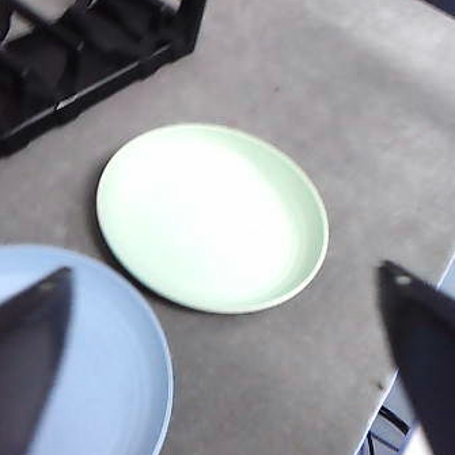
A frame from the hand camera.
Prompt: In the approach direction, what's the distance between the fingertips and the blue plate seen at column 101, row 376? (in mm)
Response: roughly 221 mm

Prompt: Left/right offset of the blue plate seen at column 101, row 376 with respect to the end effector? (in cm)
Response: left by 8 cm

